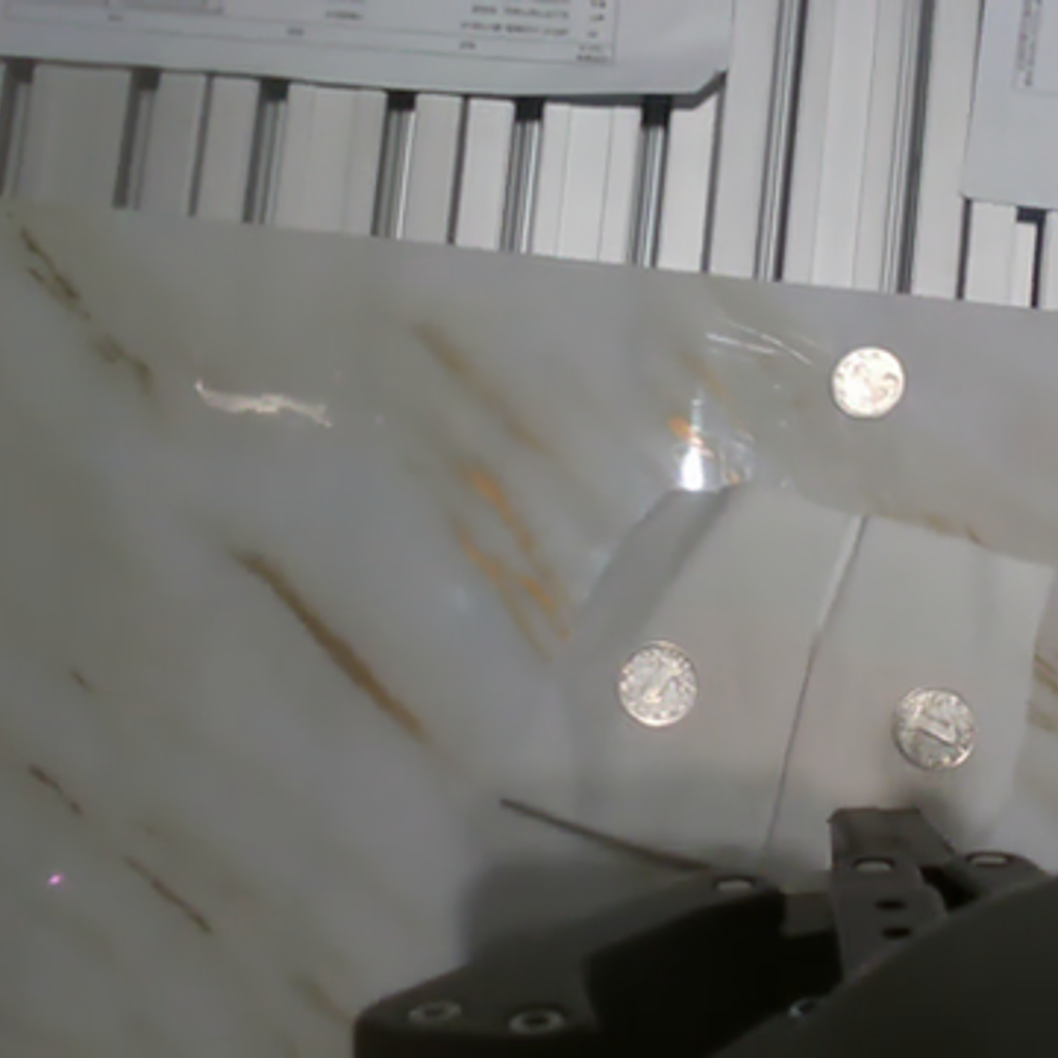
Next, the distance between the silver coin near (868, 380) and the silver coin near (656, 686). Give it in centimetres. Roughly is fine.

14 cm.

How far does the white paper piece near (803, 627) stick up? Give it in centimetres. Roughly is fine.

5 cm.

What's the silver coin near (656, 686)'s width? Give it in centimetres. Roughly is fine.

2 cm.

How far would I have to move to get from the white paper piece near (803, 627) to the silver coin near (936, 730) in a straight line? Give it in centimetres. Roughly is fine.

5 cm.

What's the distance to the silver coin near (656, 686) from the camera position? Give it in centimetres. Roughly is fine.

40 cm.

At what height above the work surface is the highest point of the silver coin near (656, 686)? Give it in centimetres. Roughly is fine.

5 cm.

